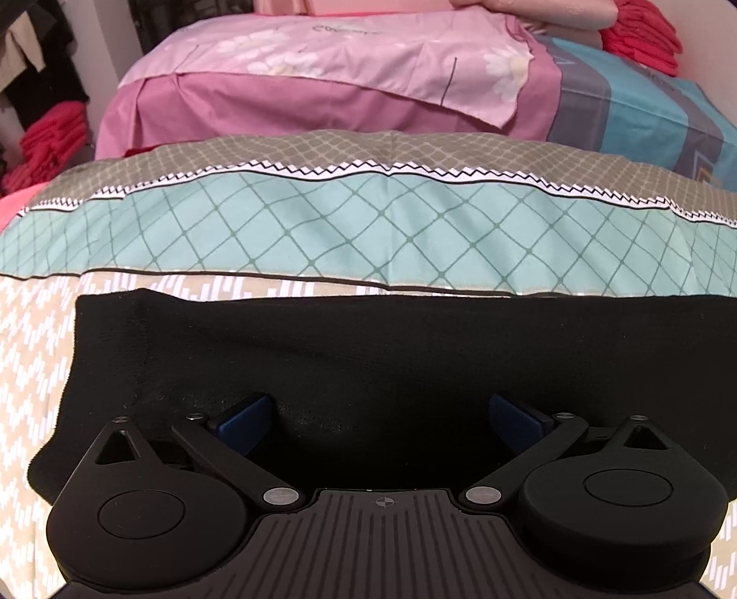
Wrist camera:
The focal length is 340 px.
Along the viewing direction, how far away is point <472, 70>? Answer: The estimated depth of point <472, 70> from the camera is 50.3 centimeters.
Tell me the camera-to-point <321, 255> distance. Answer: Looking through the camera, point <321, 255> is about 18.7 centimeters away.
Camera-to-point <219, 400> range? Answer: Seen from the camera, point <219, 400> lies at a depth of 14.1 centimeters.
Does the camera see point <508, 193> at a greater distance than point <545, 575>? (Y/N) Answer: Y.
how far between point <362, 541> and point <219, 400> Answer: The vector from point <362, 541> to point <219, 400> has a length of 11.6 centimeters.
